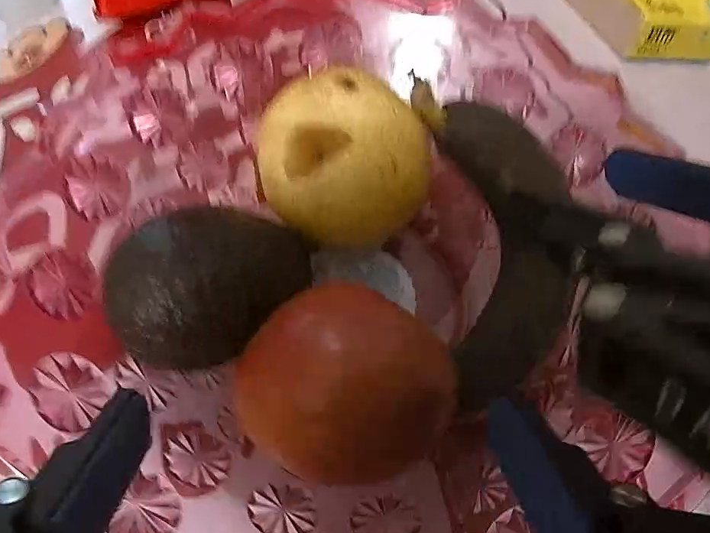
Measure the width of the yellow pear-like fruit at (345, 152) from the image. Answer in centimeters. approximately 6.9 cm
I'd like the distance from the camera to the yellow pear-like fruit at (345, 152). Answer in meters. approximately 0.159 m
